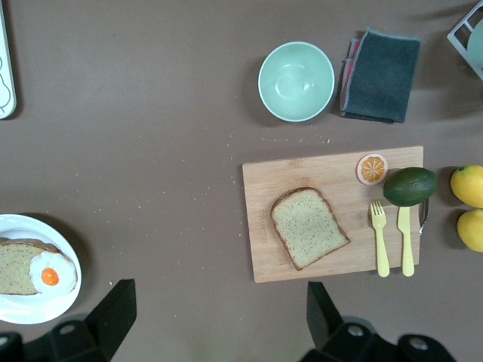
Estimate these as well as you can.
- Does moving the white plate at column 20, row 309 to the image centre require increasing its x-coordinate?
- Yes.
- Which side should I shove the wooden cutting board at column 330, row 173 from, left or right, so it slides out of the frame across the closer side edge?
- Left.
